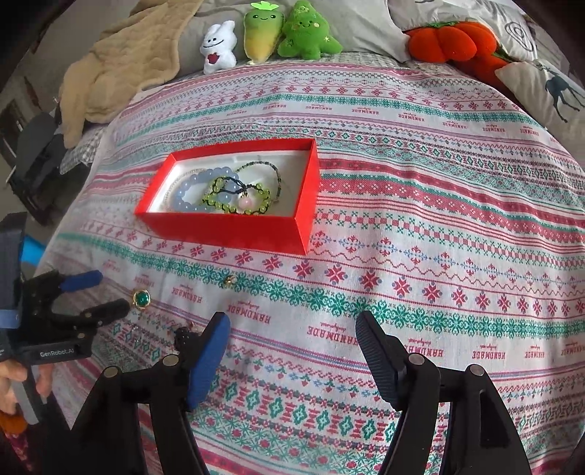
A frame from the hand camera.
Operator: please estimate depth for the surface at (309, 316)
Answer in cm.
Robot: Approximately 17.0 cm
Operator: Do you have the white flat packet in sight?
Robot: No
